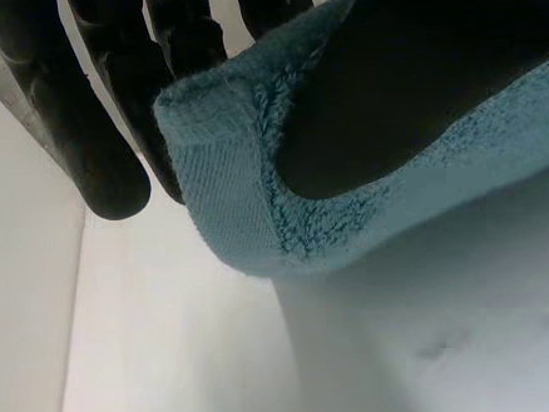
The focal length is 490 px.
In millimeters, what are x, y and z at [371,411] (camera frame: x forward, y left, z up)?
(240, -47, -100)

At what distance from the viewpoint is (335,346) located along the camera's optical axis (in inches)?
10.98

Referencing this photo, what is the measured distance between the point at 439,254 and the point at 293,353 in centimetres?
10.3

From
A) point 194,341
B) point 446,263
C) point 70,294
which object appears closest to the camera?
point 446,263

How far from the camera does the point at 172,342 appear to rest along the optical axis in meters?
0.366

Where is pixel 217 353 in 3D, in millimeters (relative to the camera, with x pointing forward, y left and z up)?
(327, 38, -99)

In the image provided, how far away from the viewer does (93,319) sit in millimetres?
462

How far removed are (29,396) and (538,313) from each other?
0.354m

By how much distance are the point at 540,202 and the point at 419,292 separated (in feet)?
0.281

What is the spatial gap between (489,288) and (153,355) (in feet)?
0.791

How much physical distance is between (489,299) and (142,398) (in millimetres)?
235

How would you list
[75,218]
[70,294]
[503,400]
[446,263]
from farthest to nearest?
[75,218] > [70,294] > [446,263] > [503,400]

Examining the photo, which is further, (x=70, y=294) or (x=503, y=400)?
(x=70, y=294)

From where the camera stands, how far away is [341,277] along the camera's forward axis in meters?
0.315

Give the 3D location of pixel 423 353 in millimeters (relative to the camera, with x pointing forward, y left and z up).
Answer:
(250, -74, -75)

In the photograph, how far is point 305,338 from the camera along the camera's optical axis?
0.964 ft

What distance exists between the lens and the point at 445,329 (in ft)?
0.836

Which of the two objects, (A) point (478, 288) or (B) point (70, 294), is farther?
(B) point (70, 294)

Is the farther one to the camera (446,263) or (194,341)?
(194,341)

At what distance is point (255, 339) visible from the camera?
0.316m

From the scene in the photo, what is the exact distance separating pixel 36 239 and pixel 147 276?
0.153m

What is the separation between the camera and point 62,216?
2.029ft

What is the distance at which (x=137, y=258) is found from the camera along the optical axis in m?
0.501
